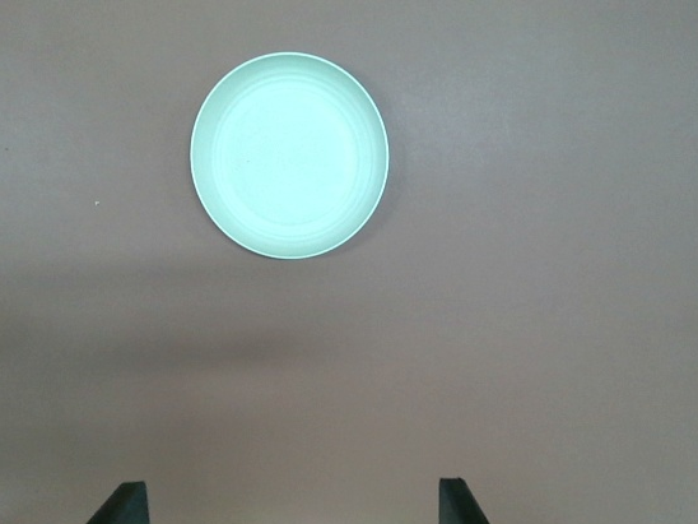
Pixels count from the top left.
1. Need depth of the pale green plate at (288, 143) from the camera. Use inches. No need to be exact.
22 inches
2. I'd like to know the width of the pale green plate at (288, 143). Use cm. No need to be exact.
22 centimetres
